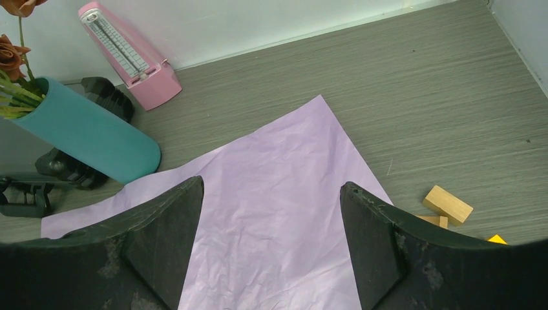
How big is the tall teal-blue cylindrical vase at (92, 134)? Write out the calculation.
Actual size ≈ 20.1 cm
Endpoints: (40, 104), (154, 171)
Apparent size = √((154 - 40)² + (171 - 104)²) = 132 px
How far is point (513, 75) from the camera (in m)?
0.43
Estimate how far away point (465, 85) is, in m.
0.44
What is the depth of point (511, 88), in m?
0.42
